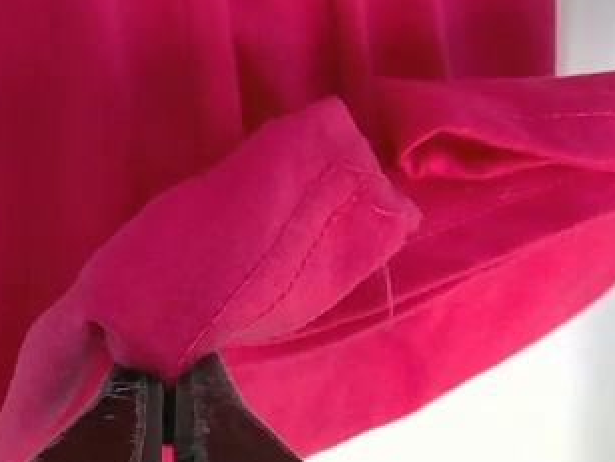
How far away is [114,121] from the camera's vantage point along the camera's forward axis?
0.19 meters

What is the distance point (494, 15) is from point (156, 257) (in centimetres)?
17.1

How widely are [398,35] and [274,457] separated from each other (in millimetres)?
175

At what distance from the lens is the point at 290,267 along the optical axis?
0.508ft

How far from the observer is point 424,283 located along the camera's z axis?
237mm

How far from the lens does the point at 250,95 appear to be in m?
0.22

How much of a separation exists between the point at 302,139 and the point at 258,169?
0.045ft

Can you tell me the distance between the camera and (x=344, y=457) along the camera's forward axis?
301mm

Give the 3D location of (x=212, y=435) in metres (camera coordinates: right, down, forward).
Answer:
(-0.011, 0.023, 0.095)

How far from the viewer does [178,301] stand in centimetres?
13.6

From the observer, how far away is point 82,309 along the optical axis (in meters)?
0.14

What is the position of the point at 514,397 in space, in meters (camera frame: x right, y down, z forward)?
(0.081, 0.066, 0.360)

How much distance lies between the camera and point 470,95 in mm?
217

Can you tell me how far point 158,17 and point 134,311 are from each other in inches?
3.49

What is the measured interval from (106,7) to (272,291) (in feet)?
0.26

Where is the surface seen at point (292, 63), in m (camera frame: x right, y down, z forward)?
(-0.005, -0.043, 0.225)

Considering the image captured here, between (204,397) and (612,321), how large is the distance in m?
0.32

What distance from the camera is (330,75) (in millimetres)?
236
